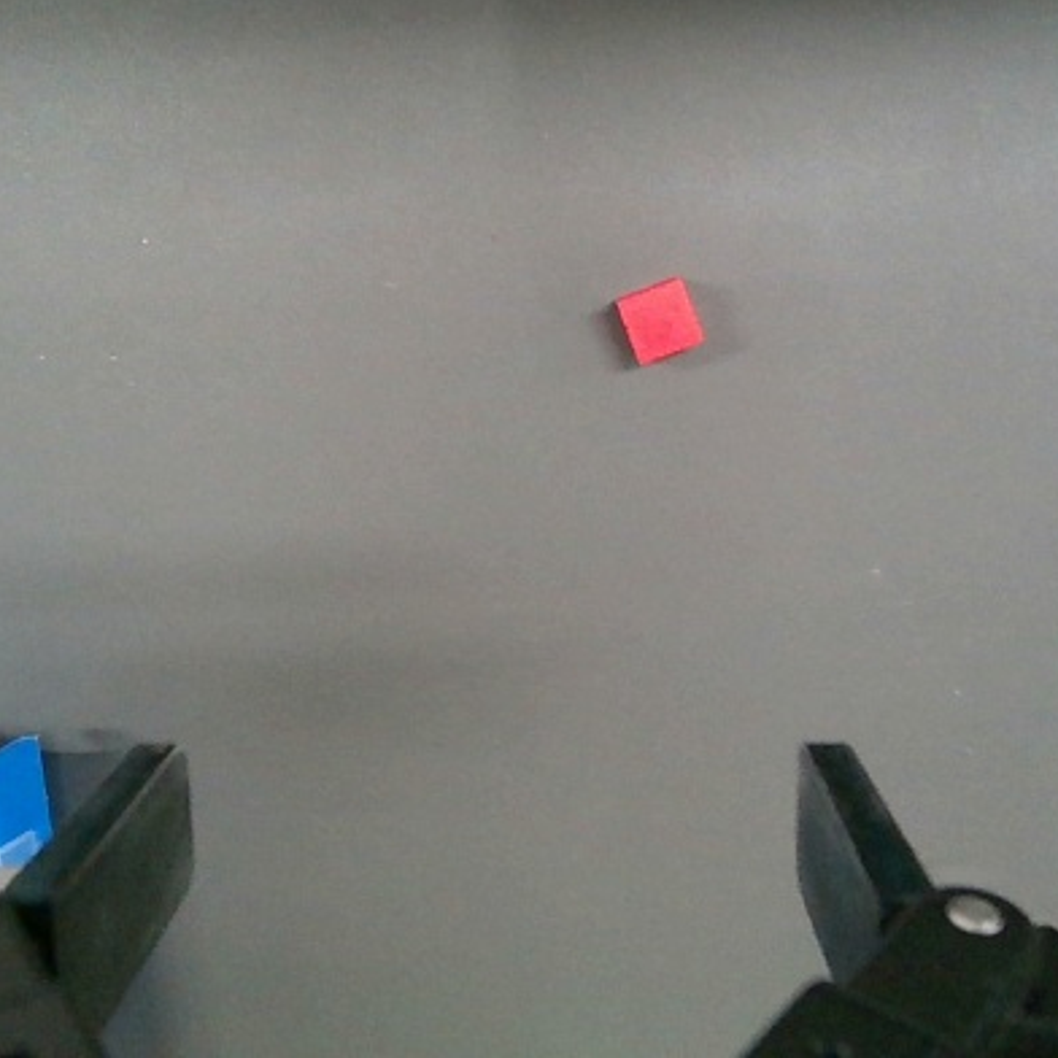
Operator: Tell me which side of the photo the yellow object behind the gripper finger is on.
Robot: It's blue, on the left.
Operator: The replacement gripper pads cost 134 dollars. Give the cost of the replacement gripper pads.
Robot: The replacement gripper pads cost 134 dollars.
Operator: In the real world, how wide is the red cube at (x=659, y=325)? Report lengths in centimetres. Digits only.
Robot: 4
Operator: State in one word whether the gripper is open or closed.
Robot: Open
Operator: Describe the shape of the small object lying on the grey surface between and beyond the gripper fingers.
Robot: It is shaped like a cube.
